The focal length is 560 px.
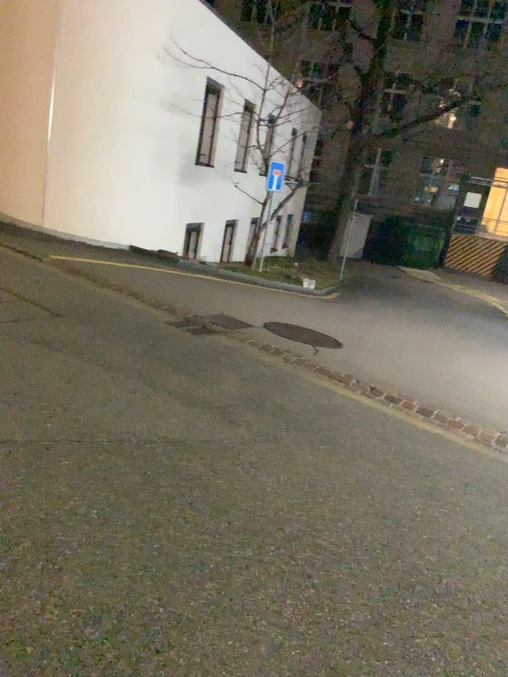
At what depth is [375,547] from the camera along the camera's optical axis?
2820 mm

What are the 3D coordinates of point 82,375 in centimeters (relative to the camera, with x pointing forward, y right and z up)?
(407, -124, -32)

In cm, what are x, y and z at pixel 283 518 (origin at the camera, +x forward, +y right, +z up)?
(289, 15, -96)

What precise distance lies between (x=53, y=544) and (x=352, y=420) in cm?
268

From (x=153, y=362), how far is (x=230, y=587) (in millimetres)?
2584

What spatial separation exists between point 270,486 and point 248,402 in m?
1.19

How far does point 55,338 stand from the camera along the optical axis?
183 inches

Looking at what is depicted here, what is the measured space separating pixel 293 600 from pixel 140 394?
6.68ft

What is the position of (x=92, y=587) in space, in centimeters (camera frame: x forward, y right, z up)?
(216, -62, -99)

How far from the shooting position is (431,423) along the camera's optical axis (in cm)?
478

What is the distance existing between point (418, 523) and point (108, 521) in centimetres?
169

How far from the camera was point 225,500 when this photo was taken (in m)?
2.94

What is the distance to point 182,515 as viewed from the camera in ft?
8.95

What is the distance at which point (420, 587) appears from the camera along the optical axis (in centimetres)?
260

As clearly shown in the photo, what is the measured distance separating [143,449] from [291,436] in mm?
1098

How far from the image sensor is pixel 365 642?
7.28 feet

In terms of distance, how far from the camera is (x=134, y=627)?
2.03m

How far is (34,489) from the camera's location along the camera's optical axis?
105 inches
